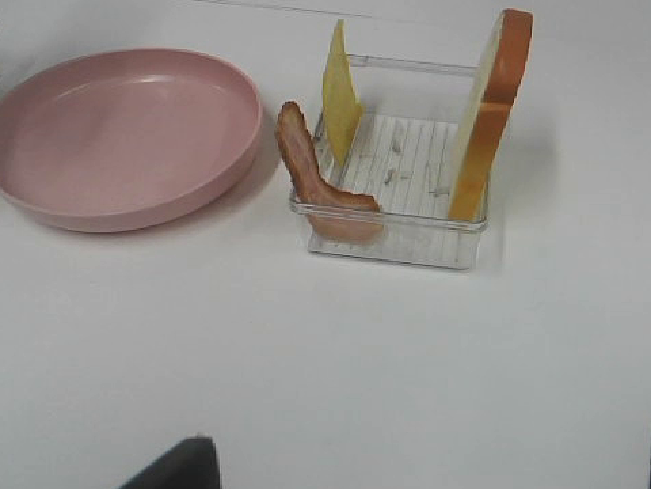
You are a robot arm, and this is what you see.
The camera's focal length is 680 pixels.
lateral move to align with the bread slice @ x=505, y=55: right: 0.056 m
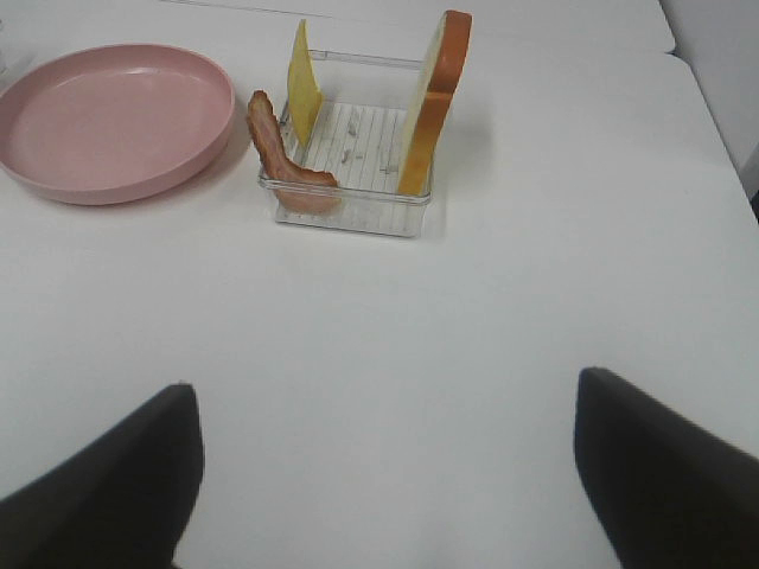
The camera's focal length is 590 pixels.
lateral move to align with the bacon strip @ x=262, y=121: left: 0.079 m
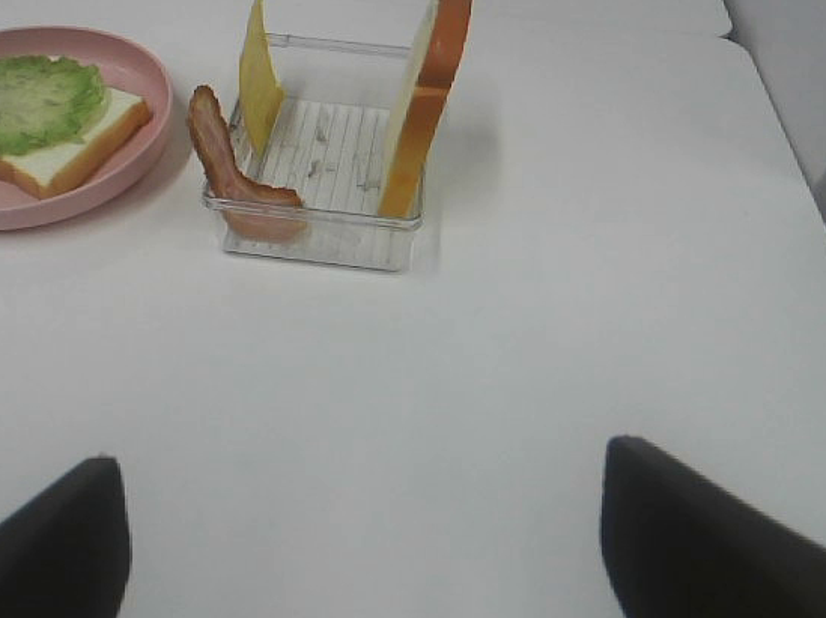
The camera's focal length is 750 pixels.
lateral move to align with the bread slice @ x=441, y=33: right: 0.056 m
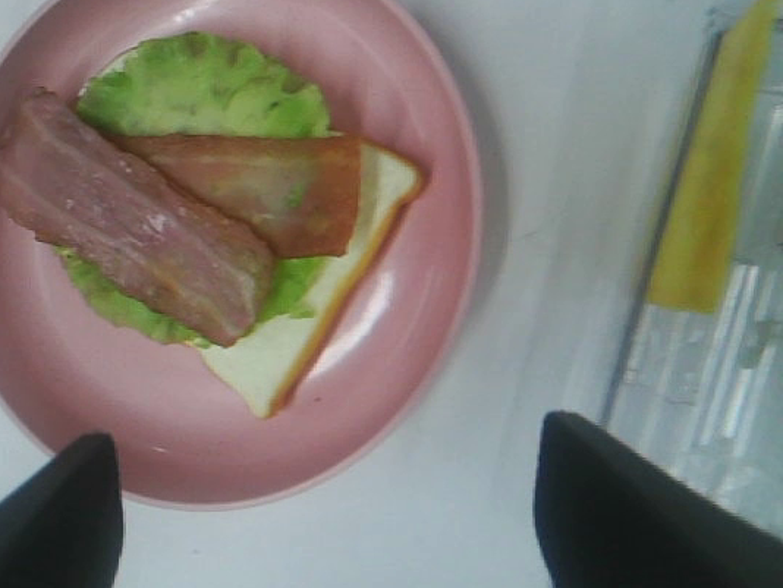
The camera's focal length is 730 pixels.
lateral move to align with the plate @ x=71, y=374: left: 0.097 m
